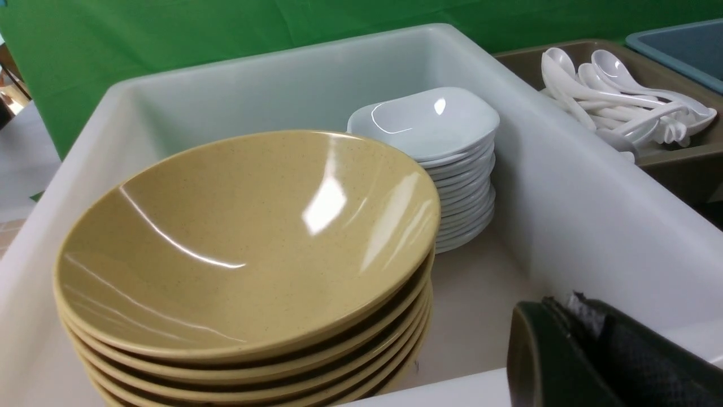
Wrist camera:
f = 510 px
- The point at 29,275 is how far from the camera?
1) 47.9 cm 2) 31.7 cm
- 2
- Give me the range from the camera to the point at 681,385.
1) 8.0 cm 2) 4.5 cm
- 1
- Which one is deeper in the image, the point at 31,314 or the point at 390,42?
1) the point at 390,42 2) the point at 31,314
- 1
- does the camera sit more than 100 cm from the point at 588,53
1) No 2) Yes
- 1
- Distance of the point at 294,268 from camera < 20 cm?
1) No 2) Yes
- 1
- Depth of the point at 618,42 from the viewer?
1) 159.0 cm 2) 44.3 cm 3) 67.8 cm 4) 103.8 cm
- 3
